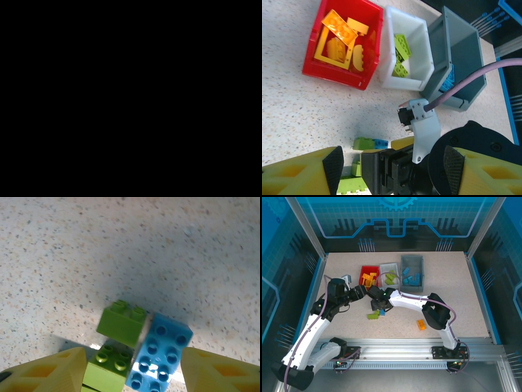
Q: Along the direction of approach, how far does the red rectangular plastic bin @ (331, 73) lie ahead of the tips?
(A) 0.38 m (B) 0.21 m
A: (B)
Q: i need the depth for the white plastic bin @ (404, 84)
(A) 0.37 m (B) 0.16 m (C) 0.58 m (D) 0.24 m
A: (A)
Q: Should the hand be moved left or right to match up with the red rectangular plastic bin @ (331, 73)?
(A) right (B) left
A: (B)
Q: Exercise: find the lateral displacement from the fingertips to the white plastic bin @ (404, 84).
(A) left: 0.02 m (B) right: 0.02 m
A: (B)
